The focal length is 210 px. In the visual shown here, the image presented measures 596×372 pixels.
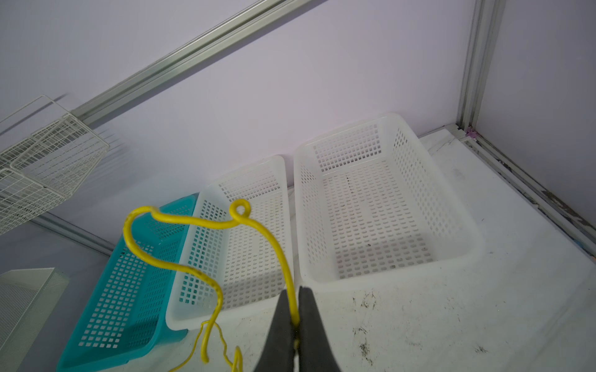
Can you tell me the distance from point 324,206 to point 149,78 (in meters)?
0.442

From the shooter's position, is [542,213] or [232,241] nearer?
[542,213]

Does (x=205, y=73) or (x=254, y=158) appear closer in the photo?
(x=205, y=73)

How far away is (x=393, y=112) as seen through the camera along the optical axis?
1.700 feet

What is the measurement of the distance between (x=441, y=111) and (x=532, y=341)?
1.482 ft

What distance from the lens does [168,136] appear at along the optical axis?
19.66 inches

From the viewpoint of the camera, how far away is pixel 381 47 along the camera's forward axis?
421 mm

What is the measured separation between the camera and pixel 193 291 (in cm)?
45.4

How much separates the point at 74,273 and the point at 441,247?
99.7 centimetres

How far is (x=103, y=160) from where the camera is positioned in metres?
0.524

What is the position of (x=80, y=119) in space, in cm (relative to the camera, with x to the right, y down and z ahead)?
(-43.9, -11.6, 42.8)

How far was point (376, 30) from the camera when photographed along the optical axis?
0.400m

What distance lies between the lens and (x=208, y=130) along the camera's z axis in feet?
1.638

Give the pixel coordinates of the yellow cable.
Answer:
(181, 268)

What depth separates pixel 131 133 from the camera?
48.3cm

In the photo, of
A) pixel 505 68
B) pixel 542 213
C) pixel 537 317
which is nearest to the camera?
pixel 537 317

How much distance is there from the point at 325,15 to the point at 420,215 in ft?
1.298

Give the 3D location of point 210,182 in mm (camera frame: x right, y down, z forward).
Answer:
(-242, 8, 606)
